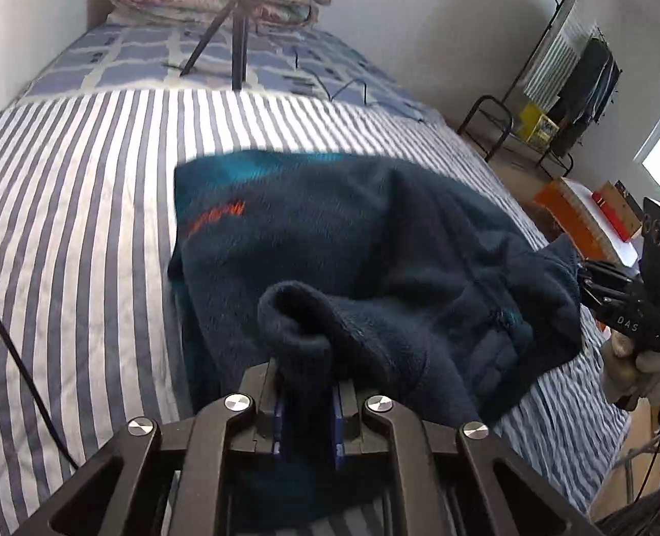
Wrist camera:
The distance from the camera to the spot at pixel (335, 50) exceeds that to the striped bedspread at (52, 226) by 76.4cm.
Looking at the spot at pixel (193, 21) and the spot at pixel (46, 195), what sits nearer the lens is the spot at pixel (46, 195).
The estimated depth of the spot at pixel (513, 185) from the camera is 178.2cm.
From the viewpoint of this photo, the spot at pixel (94, 153) is 25.9cm away.
The distance of the spot at pixel (193, 21) from the striped bedspread at (52, 226) is about 73.5cm.
The spot at pixel (258, 55) appears at a camera distance of 63.5cm.
The distance from the camera to the spot at pixel (87, 293) is 17.7cm.
